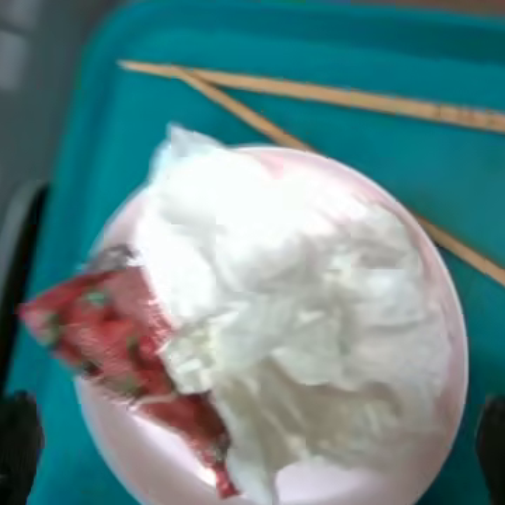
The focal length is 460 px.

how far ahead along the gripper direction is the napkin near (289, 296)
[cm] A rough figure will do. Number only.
10
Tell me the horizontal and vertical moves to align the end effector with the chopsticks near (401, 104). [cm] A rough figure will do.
right by 6, up by 5
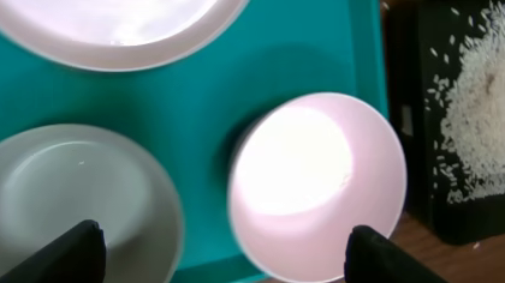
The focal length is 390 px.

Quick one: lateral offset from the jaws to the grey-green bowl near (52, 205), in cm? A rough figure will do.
left by 11
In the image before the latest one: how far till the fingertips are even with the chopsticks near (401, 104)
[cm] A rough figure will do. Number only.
14
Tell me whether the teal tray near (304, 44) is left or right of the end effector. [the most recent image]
right
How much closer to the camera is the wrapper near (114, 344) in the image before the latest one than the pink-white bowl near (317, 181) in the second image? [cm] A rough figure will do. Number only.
7
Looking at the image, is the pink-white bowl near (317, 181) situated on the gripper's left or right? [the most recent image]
right
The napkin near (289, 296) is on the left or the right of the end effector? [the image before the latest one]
right
